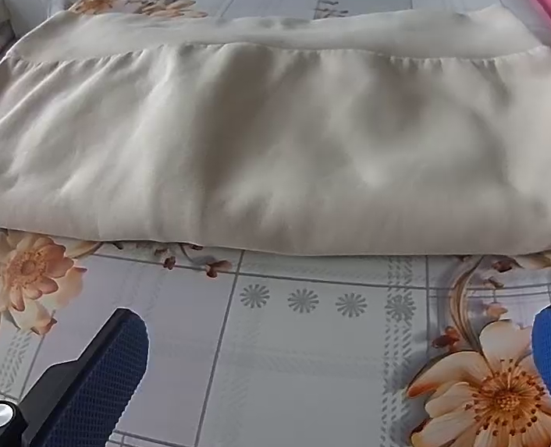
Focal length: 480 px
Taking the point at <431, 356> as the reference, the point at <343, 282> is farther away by 1.3 inches.
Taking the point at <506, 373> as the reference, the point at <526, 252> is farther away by 1.2 inches.
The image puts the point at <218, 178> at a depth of 10.3 inches.
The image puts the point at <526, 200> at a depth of 8.9 inches.
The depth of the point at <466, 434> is 7.2 inches.
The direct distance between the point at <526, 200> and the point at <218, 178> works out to 6.5 inches.
